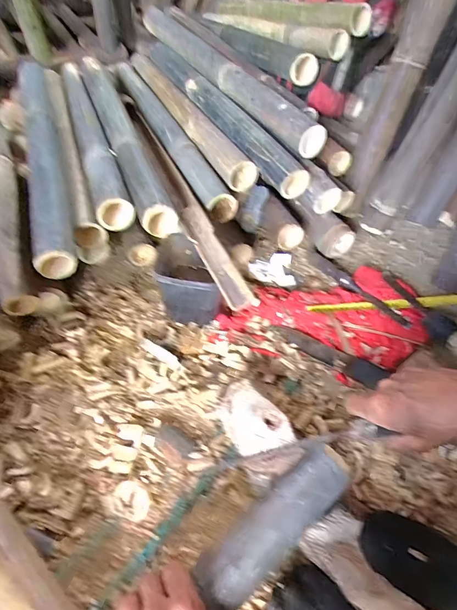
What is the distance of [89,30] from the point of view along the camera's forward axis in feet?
4.723

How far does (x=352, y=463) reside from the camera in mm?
516

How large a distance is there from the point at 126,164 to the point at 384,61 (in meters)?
0.774

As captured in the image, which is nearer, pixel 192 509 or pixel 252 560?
pixel 252 560

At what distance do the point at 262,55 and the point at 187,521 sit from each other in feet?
2.891

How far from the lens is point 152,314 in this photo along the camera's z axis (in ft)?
2.239

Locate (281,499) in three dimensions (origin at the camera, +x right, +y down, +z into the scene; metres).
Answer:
(0.056, 0.206, 0.407)

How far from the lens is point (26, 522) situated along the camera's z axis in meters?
0.464

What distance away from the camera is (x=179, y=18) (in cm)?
99.8

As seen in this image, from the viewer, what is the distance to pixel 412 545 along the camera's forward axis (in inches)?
16.19

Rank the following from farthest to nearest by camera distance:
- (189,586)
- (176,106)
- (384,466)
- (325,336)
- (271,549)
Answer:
(176,106) > (325,336) > (384,466) > (271,549) > (189,586)

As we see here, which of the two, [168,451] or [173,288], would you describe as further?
[173,288]

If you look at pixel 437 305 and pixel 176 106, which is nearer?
pixel 437 305

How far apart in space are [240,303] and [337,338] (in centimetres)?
21.5

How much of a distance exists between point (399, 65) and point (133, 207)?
53.4 cm

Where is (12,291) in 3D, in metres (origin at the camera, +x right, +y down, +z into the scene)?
(-0.316, -0.020, 0.560)

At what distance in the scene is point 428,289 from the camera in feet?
2.364

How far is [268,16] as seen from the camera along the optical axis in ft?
3.015

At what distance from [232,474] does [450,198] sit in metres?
0.755

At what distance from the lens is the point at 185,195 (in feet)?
2.208

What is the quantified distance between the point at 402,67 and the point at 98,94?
1.955ft

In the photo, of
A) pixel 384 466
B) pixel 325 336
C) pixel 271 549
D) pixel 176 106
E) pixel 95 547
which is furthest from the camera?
pixel 176 106

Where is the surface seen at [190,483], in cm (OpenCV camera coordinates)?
(-5.0, 23.2, 49.8)
